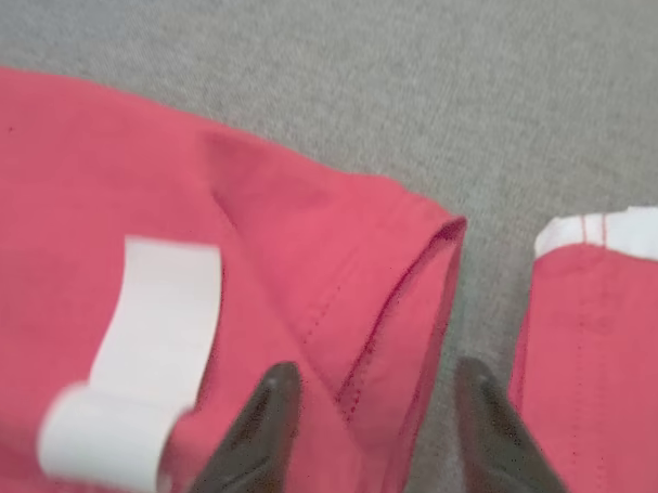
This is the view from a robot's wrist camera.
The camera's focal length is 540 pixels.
The distance separating the surface at 162,388 and the surface at 650,141 is roughly 17.8 centimeters.
The surface at 650,141 sits 18.6 centimeters from the camera.
The camera sees the surface at 162,388 at a depth of 11.9 centimeters.
In camera coordinates, the surface at 257,262 has a depth of 14.3 centimeters.
The camera is separated from the surface at 343,15 by 21.0 centimeters.
